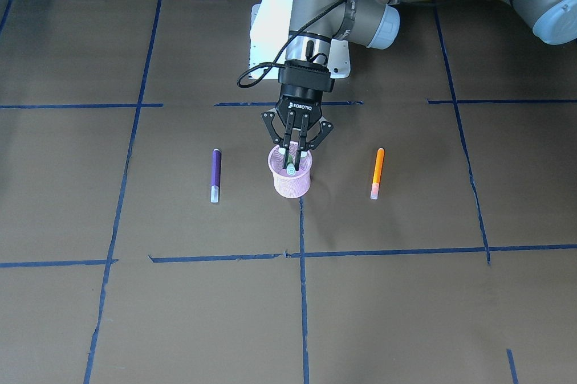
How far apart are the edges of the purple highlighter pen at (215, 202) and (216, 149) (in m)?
0.132
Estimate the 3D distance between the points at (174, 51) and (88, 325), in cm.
70.9
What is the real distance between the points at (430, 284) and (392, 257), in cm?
9.5
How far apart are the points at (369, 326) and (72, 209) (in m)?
0.678
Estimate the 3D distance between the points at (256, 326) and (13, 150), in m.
0.702
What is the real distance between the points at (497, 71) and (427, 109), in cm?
24.3
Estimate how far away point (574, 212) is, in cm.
90.7
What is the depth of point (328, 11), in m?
0.642
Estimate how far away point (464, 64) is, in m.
1.074
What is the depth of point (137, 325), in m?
0.762
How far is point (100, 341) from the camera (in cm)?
75.1
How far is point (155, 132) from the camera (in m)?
0.941
